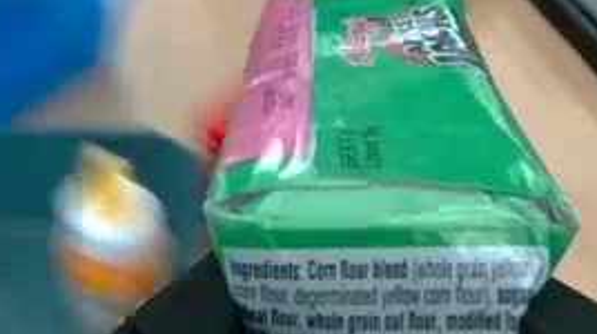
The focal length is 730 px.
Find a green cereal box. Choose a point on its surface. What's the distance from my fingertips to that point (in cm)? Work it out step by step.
Where the fingertips would meet: pixel (363, 267), depth ≈ 10.9 cm
Green cereal box: pixel (393, 221), depth ≈ 7.9 cm
Forward = object depth - fingertip depth = 7.9 - 10.9 = -3.0 cm
Right of the fingertips ≈ 0.0 cm
Down from the fingertips ≈ -1.0 cm
Total distance = √(forward² + right² + down²) = √((-3.0)² + 0.0² + (-1.0)²) = 3.2 cm
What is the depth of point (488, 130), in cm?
9.0
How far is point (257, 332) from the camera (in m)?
0.09
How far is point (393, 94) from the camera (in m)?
0.10
